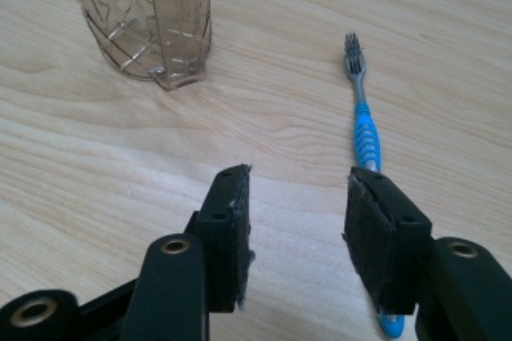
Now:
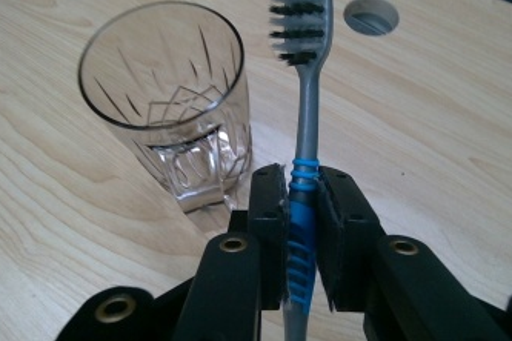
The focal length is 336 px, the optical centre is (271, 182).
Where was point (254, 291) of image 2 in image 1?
on the gripper
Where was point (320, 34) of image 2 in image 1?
moved
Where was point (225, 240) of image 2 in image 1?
on the gripper
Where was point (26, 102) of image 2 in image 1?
out of view
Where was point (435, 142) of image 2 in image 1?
[387, 24]
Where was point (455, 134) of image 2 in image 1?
[403, 18]
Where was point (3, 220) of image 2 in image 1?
out of view
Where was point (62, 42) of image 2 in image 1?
out of view
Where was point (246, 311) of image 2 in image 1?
on the gripper
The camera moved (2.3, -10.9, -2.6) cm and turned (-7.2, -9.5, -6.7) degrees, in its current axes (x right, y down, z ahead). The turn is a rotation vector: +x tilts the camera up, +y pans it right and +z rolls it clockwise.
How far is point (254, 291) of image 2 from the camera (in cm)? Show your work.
Match in image 1: it moves with the camera, so can't triangulate
Depth ≈ 6.0 cm
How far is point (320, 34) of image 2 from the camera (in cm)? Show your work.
Match in image 1: it moved, so can't triangulate
Depth ≈ 9.3 cm
